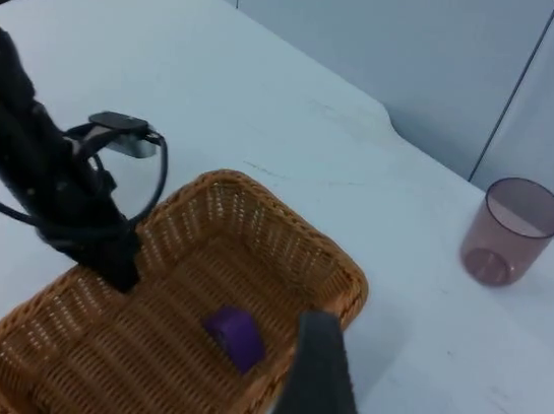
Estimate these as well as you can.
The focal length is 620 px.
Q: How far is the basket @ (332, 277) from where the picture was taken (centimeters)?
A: 57
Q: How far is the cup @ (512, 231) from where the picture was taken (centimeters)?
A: 56
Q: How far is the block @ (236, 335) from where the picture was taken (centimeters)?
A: 53
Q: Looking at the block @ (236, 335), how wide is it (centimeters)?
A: 4
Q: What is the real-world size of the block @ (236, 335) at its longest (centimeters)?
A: 6
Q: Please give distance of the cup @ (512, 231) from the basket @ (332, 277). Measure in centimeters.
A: 16
